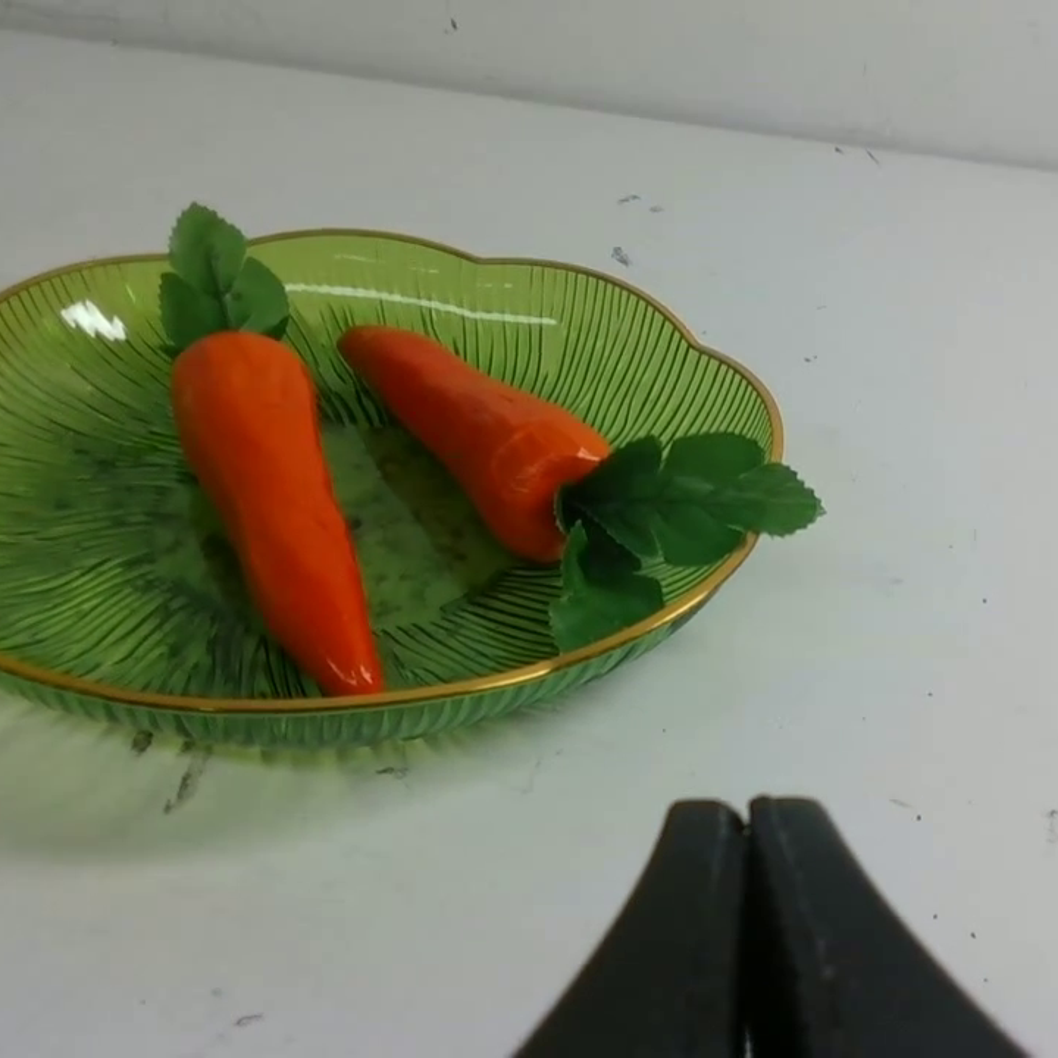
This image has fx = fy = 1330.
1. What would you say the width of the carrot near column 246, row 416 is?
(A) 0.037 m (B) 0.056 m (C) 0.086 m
A
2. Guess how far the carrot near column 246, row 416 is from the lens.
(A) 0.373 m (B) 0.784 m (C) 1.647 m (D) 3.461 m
A
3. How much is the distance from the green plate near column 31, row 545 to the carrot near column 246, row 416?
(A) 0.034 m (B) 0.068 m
B
